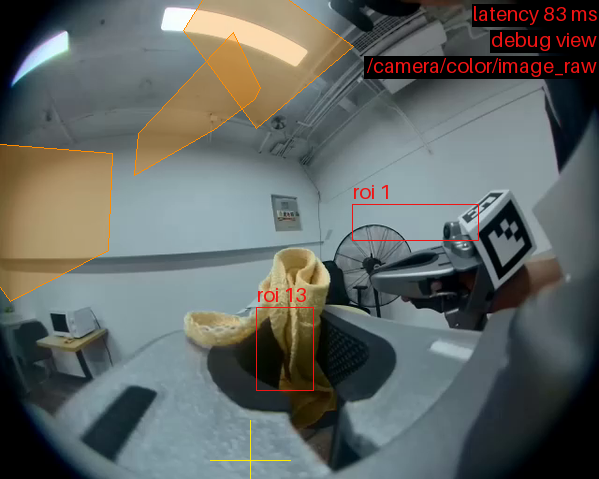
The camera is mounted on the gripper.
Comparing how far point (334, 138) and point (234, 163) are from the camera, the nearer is point (234, 163).
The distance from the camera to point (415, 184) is 1.22 m.
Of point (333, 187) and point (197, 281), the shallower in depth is point (197, 281).
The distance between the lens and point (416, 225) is 1.25 m.
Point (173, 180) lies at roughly 1.20 m from the camera.
